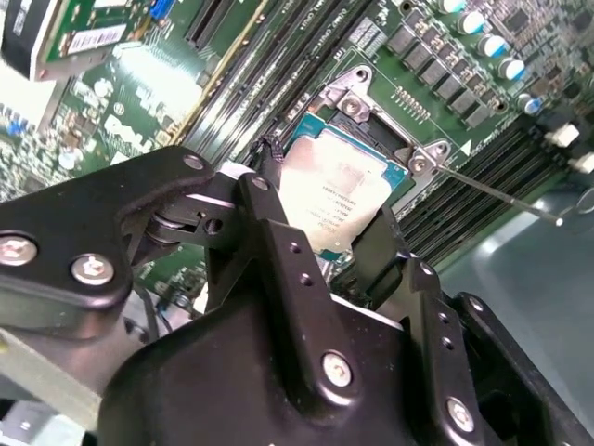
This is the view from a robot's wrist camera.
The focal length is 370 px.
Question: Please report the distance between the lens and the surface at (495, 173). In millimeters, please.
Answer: It's roughly 191 mm from the lens.

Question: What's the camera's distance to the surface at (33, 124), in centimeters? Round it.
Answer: It's 18 cm away.

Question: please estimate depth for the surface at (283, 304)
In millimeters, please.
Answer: It's 70 mm away.

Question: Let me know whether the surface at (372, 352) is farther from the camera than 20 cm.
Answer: no

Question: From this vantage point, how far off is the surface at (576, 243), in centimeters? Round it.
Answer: About 17 cm from the camera.

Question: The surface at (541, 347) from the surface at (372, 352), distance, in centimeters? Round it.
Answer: My estimate is 12 cm.

